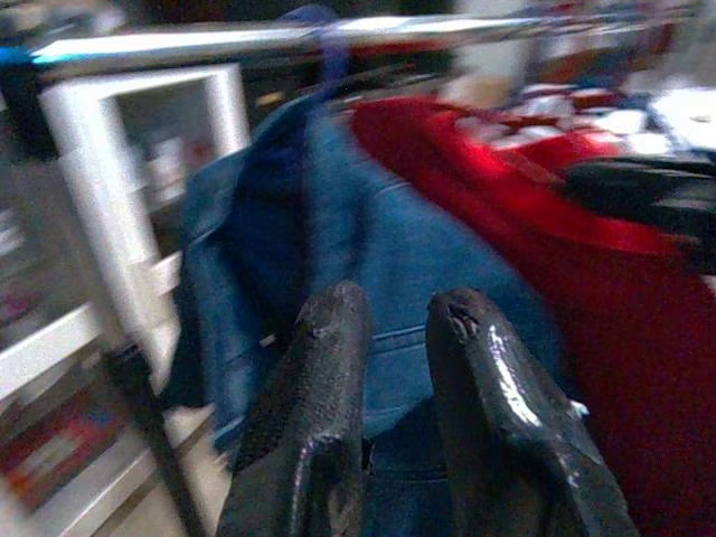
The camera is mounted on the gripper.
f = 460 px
In camera coordinates, pixel (317, 246) has a depth of 27.1 cm.
From where the picture was taken, pixel (290, 34) is about 25.8 cm away.
Pixel (576, 418) lies at a distance from pixel (290, 34) of about 25.8 cm.
The actual distance between pixel (317, 246) and pixel (251, 481) is close to 21.7 cm.
In this image, pixel (431, 317) is behind pixel (576, 418) by roughly 3.1 cm.
Pixel (77, 478) sits 87.7 cm from the camera.
The image puts pixel (441, 397) at a depth of 8.5 cm.
The real-world distance between pixel (441, 397) and pixel (431, 317) is approximately 1.7 cm.
